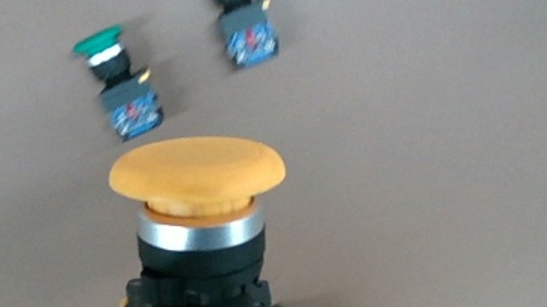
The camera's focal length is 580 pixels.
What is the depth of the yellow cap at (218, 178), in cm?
13.7
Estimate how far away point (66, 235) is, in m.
0.482
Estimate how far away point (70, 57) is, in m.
0.438
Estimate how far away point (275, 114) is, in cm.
45.8
